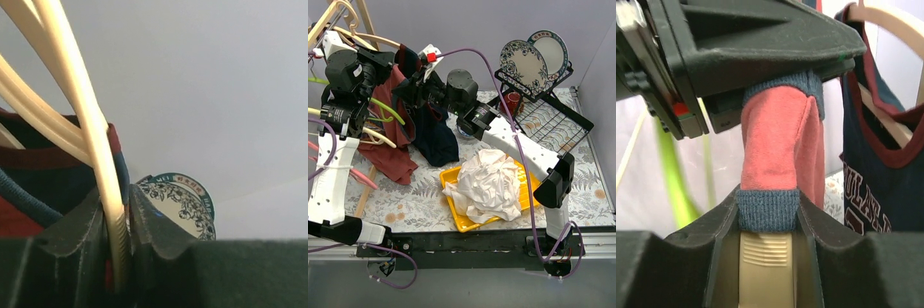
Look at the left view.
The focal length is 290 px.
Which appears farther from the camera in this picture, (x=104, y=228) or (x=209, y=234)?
(x=209, y=234)

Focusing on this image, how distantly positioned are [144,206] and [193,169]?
29.49 inches

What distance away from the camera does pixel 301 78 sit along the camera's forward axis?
0.623 m

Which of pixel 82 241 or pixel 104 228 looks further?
pixel 104 228

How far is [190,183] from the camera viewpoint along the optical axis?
0.726 meters

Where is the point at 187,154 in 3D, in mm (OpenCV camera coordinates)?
(88, 1, 790)

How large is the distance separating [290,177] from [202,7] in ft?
1.953

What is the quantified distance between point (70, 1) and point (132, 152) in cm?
40.6

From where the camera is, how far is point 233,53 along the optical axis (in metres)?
0.562

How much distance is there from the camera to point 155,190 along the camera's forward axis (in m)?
0.607

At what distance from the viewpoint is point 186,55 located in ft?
1.820

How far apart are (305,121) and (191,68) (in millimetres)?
328

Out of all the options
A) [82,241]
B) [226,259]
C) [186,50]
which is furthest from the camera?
[186,50]

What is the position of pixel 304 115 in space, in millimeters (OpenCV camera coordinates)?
(345, -88, 706)

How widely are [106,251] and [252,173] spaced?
815 millimetres

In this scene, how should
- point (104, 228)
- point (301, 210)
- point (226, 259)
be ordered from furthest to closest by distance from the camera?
1. point (301, 210)
2. point (104, 228)
3. point (226, 259)

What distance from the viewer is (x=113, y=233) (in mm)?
112

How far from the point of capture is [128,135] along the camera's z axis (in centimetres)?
71.6

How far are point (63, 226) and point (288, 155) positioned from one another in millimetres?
823

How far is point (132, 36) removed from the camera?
20.17 inches

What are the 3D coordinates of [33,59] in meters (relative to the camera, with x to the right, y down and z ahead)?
(-0.225, -0.177, 0.521)

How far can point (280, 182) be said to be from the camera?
905 millimetres

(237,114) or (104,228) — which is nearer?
(104,228)
